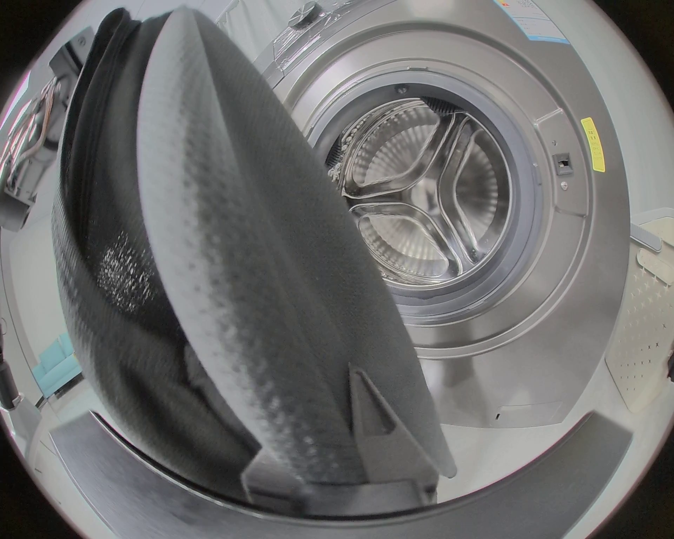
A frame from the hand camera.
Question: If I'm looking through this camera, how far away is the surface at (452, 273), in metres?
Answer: 0.462

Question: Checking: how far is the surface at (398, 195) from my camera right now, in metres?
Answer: 0.457

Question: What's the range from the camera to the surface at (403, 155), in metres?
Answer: 0.415

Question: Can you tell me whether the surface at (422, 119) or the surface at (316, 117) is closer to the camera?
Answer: surface at (316, 117)

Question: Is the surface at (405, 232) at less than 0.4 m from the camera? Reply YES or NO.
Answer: NO

